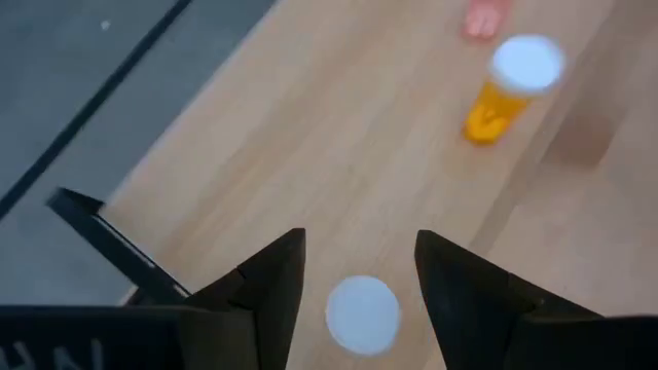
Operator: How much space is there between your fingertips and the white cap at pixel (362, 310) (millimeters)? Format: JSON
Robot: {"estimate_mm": 26}
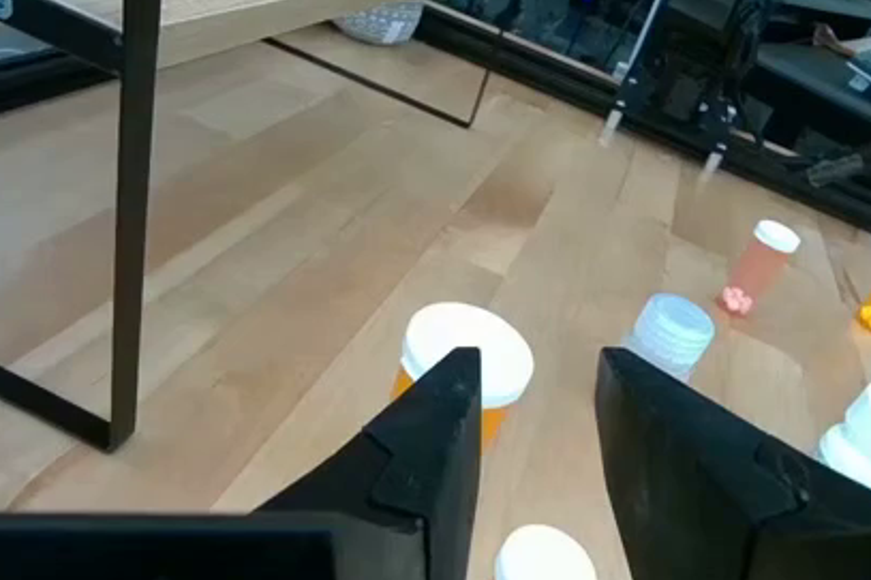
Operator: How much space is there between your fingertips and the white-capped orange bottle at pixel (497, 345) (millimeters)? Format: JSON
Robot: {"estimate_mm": 136}
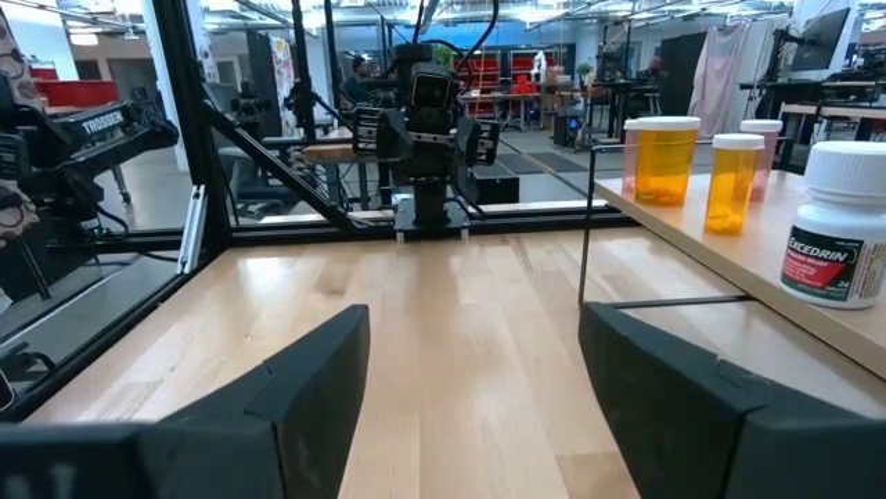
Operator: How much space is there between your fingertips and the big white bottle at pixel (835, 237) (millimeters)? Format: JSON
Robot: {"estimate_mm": 171}
